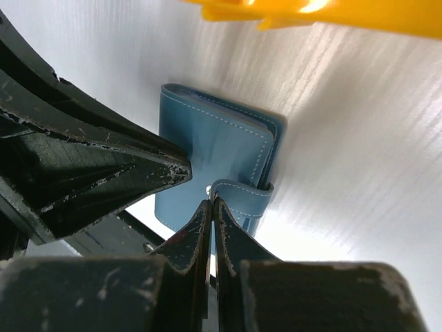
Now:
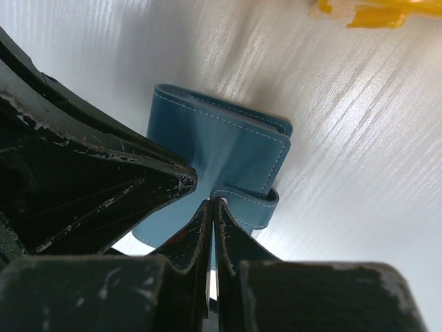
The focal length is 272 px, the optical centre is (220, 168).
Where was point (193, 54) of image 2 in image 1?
[196, 56]
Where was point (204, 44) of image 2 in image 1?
[205, 47]
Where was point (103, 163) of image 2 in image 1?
[96, 149]
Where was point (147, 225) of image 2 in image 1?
[165, 208]
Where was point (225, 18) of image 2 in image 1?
[220, 22]
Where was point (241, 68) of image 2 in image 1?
[237, 68]
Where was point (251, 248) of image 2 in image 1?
on the gripper
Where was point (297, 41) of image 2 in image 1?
[285, 38]
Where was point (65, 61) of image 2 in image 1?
[107, 67]
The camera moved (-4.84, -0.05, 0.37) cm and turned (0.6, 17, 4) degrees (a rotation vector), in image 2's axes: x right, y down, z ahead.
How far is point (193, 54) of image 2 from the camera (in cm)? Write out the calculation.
Match in image 1: (196, 56)
Lens distortion: small
Without the rotation = (196, 56) rotated by (-0.6, -17, -4) degrees = (102, 56)
Shift in x = 102 - 193 = -91 px
Pixels from centre = 102 - 220 = -118 px
Depth = (focal length * move right - pixels from centre * move ahead) / shift = (272 * (-4.84) - (-118) * 0.37) / (-91) = (-1316.48 - (-43.66)) / (-91) = -1272.82 / (-91) = 14.0 cm
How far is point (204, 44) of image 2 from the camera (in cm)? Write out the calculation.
Match in image 1: (205, 47)
Lens distortion: small
Without the rotation = (205, 47) rotated by (-0.6, -17, -4) degrees = (111, 47)
Shift in x = 111 - 204 = -93 px
Pixels from centre = 111 - 220 = -109 px
Depth = (focal length * move right - pixels from centre * move ahead) / shift = (272 * (-4.84) - (-109) * 0.37) / (-93) = (-1316.48 - (-40.33)) / (-93) = -1276.15 / (-93) = 13.7 cm
